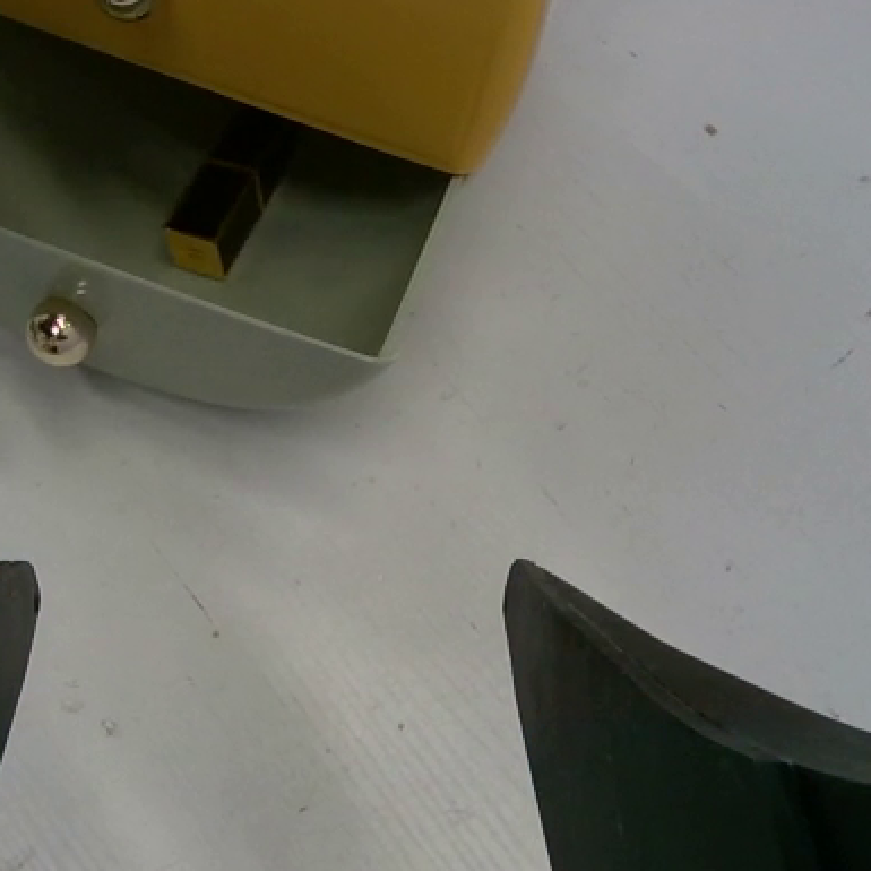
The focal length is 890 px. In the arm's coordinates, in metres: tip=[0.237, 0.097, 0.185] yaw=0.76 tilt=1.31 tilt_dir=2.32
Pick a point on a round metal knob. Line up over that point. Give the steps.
Round metal knob: pixel (62, 329)
Where the gripper would land: (259, 740)
Error right in the picture ~ -0.069 m
Error up in the picture ~ 0.121 m
Picture right, in the arm's axes = (cos(yaw), sin(yaw)) = (cos(0.76), sin(0.76)) = (0.725, 0.689)
Picture up, in the arm's axes = (-sin(yaw), cos(yaw)) = (-0.689, 0.725)
Move = error right * picture right + error up * picture up = -0.069 * (0.725, 0.689) + 0.121 * (-0.689, 0.725) = (-0.133, 0.040) m
Goal = tip + move = (0.237, 0.097) + (-0.133, 0.040) = (0.104, 0.137) m
Distance to move = sqrt((-0.133)**2 + 0.040**2) = 0.139 m
Lined up before moving (within 0.02 m)? 0.139 >= 0.02, so no
